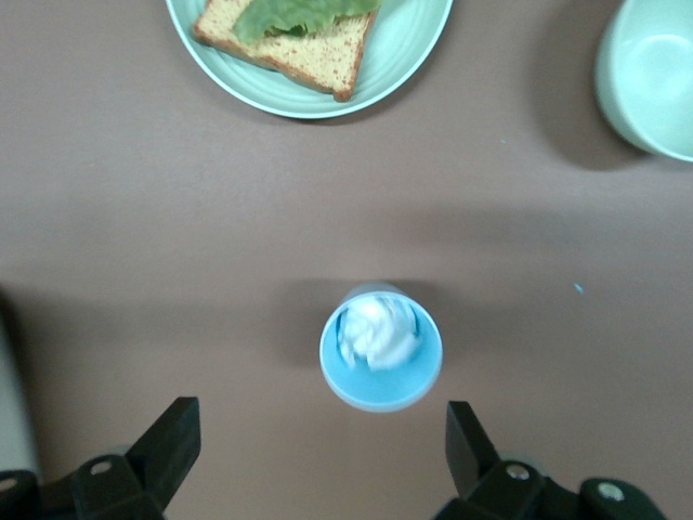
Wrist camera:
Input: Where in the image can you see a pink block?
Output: I don't see a pink block.
